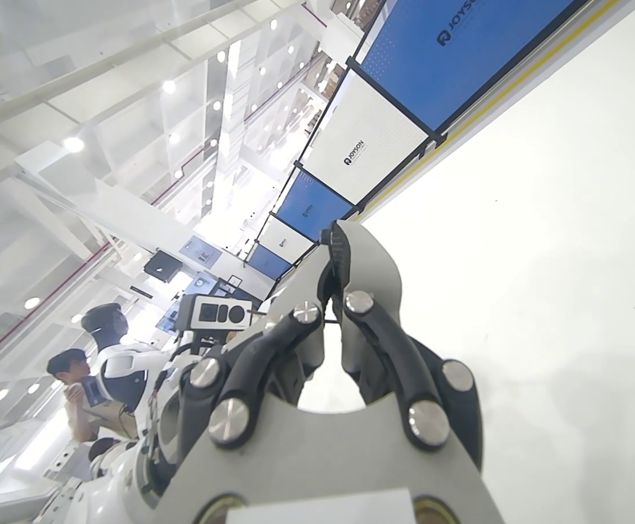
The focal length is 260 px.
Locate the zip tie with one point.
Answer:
[330, 320]

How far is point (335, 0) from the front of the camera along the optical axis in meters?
4.577

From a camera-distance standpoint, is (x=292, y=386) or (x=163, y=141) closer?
(x=292, y=386)

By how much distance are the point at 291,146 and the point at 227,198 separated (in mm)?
1797

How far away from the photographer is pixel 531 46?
1.128 meters

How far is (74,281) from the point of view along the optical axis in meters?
4.403

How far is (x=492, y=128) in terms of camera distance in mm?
383

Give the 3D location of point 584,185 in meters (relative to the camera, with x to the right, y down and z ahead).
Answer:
(0.244, -0.070, 0.196)

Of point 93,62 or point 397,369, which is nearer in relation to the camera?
point 397,369

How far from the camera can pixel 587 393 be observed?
14.1 cm

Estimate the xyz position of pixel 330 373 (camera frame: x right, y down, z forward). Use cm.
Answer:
(2.5, 17.9, 43.4)

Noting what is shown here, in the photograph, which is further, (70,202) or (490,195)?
(70,202)

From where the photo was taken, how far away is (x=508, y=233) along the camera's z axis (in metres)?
0.247

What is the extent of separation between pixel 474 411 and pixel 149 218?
444.4 centimetres

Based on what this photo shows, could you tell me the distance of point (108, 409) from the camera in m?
1.500

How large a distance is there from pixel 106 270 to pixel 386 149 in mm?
4886

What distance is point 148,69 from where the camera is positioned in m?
3.103

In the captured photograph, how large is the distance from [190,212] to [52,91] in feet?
9.610
